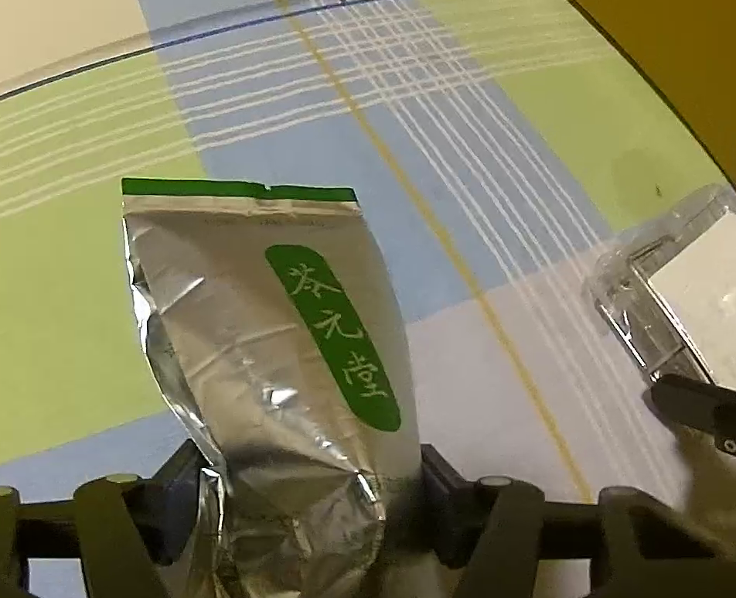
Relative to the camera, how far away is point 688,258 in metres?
0.19

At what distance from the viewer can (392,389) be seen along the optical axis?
0.450 feet

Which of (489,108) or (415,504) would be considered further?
(489,108)

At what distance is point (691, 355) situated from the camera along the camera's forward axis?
0.586ft

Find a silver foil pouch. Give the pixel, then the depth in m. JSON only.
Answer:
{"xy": [276, 350], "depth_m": 0.129}

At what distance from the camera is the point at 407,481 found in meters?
0.12

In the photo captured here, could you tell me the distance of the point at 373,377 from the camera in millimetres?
136

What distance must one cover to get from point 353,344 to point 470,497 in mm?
48

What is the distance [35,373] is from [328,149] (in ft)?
0.46

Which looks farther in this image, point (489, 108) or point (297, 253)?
point (489, 108)

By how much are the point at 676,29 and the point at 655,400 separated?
0.20 metres

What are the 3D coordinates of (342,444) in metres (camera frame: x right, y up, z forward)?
(-0.005, -0.030, 0.118)

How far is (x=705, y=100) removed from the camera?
0.837 feet

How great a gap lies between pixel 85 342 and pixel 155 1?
18.8cm

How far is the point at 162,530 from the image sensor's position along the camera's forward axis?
0.316 ft

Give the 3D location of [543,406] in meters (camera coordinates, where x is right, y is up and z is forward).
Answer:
(0.061, -0.036, 0.189)

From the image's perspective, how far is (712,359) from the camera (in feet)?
0.58

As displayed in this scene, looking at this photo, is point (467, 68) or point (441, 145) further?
point (467, 68)
